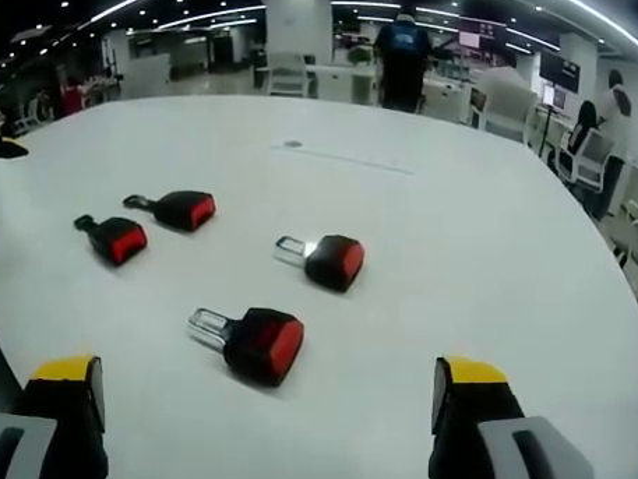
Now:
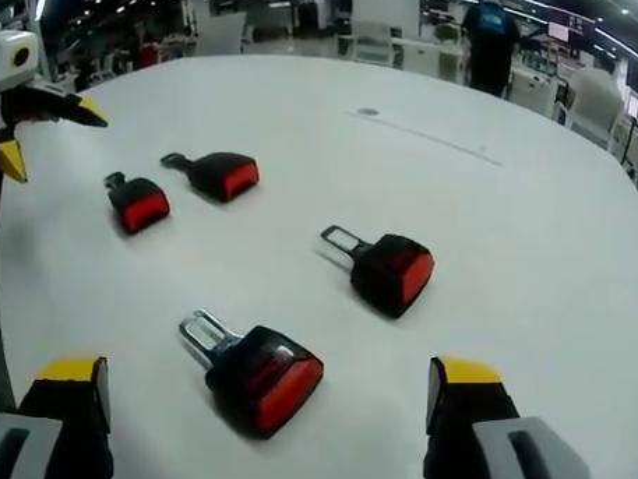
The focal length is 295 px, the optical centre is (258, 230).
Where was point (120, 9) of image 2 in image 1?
[43, 51]
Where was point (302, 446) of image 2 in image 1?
[303, 385]
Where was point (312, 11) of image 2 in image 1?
[227, 45]
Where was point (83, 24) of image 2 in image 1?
[7, 67]
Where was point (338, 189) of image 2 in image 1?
[279, 211]
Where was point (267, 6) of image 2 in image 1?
[183, 42]
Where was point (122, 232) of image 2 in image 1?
[109, 264]
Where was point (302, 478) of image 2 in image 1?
[312, 407]
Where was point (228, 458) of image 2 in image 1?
[254, 407]
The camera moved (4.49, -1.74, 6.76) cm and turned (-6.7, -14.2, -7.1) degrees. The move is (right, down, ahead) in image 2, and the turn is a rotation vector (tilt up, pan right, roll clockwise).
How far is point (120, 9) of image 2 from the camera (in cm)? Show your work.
In image 1: (43, 51)
Lens distortion: too large to triangulate
Estimated depth ~ 408.2 cm
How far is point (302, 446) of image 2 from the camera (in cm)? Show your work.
In image 1: (303, 385)
Lens distortion: too large to triangulate
Estimated depth ~ 12.3 cm
